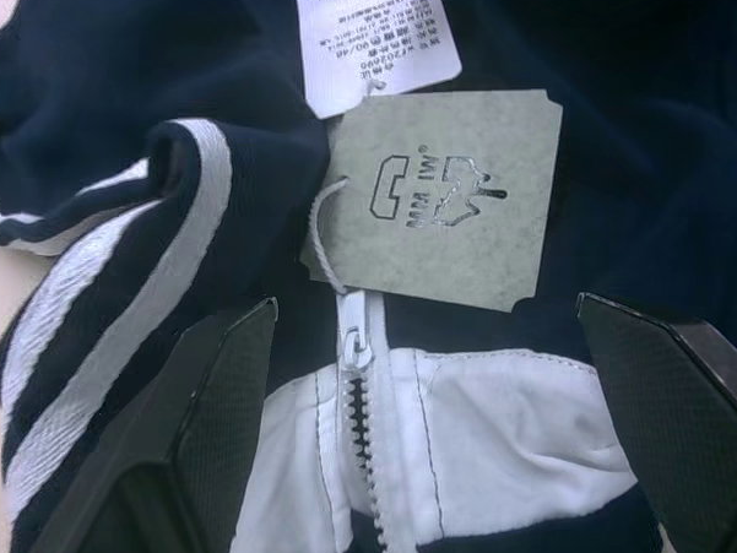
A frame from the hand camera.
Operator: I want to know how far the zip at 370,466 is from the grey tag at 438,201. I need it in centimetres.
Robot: roughly 7.1 cm
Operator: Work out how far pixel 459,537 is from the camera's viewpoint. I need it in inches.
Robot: roughly 4.4 in
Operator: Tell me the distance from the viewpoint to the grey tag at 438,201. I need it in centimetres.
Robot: roughly 13.3 cm
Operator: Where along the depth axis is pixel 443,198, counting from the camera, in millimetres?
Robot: roughly 133 mm
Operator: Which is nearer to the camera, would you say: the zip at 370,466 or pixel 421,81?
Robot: the zip at 370,466
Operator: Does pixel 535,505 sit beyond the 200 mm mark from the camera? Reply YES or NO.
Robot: NO
